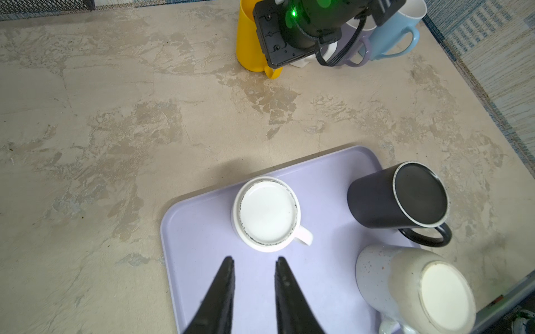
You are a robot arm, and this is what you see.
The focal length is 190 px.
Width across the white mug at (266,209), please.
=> 3.2 in
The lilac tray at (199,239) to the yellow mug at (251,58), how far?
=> 11.7 in
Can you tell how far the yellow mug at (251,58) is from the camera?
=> 13.3 in
